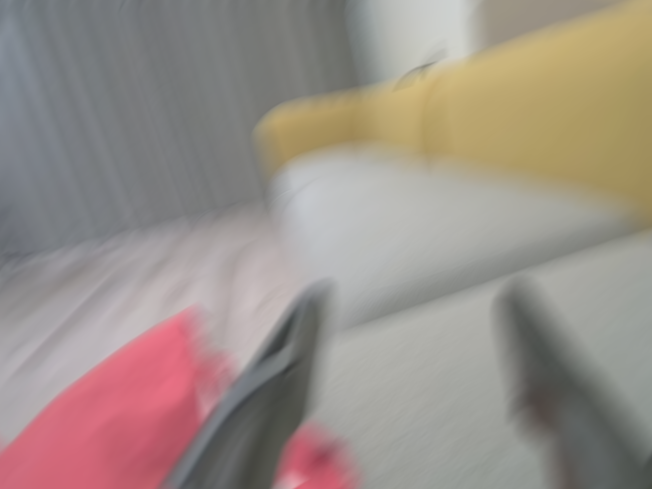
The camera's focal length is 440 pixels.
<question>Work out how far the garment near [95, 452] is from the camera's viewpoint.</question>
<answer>0.6 ft</answer>
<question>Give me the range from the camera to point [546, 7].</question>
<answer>4.3 ft</answer>
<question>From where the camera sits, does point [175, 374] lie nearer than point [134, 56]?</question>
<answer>yes</answer>
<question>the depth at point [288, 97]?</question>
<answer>11.6 ft</answer>
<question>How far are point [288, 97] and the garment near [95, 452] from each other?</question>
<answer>11.7 ft</answer>
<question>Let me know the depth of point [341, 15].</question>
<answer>11.4 ft</answer>
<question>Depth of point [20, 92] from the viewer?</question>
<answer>11.0 ft</answer>
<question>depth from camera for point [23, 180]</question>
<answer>11.4 ft</answer>
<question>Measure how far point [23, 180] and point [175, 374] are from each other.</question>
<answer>12.5 ft</answer>
